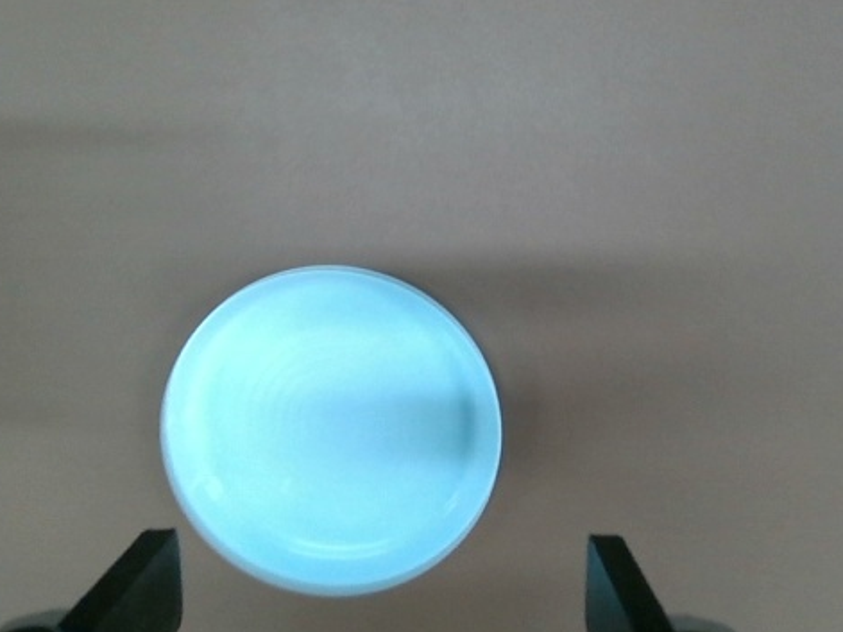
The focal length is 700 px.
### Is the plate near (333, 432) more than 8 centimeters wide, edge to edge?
yes

